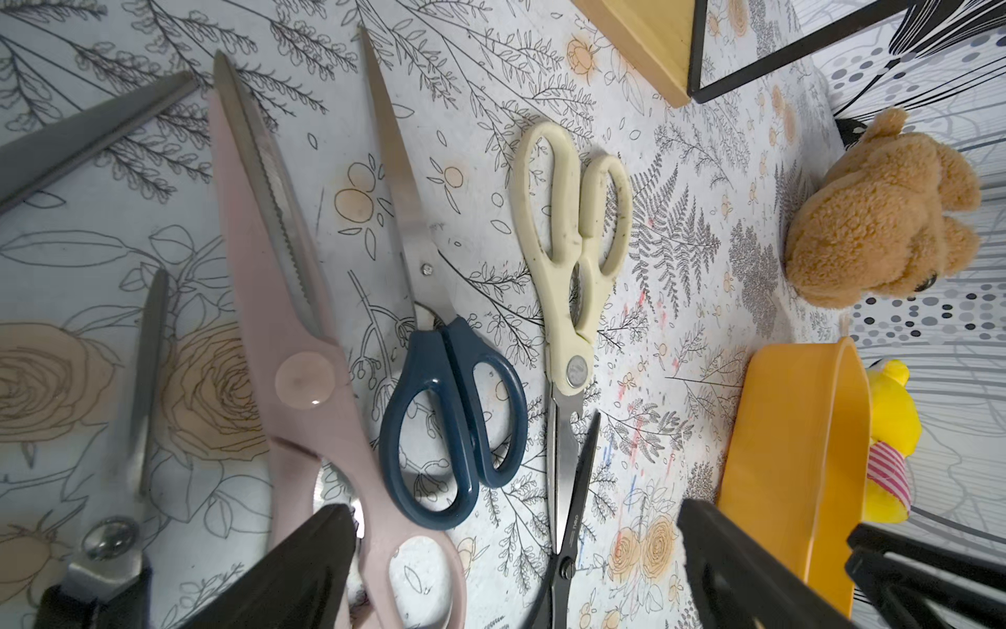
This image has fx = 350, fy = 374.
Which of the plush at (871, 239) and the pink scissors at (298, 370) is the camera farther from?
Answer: The plush.
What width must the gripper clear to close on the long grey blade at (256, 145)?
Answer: 0.011 m.
